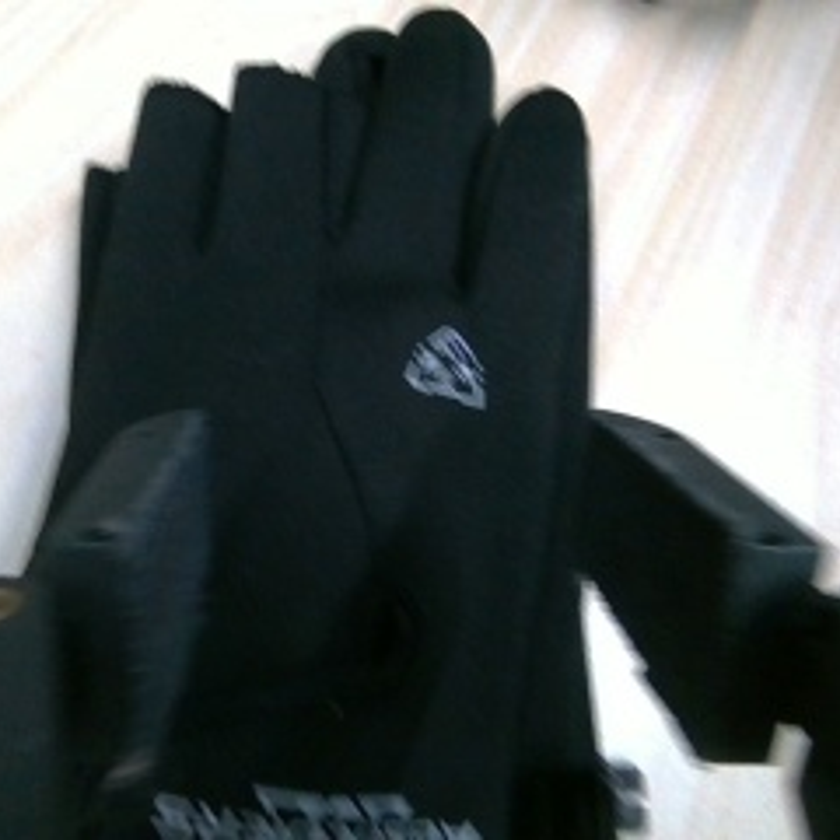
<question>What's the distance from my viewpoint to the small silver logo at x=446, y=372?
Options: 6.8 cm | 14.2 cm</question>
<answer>14.2 cm</answer>
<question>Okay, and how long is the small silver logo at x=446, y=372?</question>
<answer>1.7 cm</answer>
